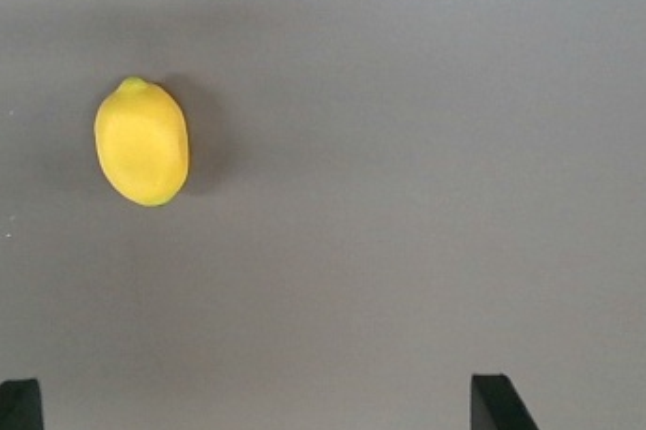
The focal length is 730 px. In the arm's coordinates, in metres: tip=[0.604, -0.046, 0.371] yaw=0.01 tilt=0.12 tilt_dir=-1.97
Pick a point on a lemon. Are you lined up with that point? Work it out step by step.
Lemon: at (139, 117)
Where the gripper would land: (308, 94)
Gap right in the picture: about -0.109 m
Gap up in the picture: about -0.006 m
Picture right, in the arm's axes = (cos(yaw), sin(yaw)) = (cos(0.01), sin(0.01)) = (1.000, 0.010)
Picture up, in the arm's axes = (-sin(yaw), cos(yaw)) = (-0.010, 1.000)
Move = gap right * picture right + gap up * picture up = -0.109 * (1.000, 0.010) + (-0.006) * (-0.010, 1.000) = (-0.109, -0.007) m
New position = tip + move = (0.604, -0.046) + (-0.109, -0.007) = (0.495, -0.053) m
Length of the move = sqrt((-0.109)^2 + (-0.007)^2) = 0.109 m
Lined up (within 0.02 m)? 0.109 >= 0.02, so no
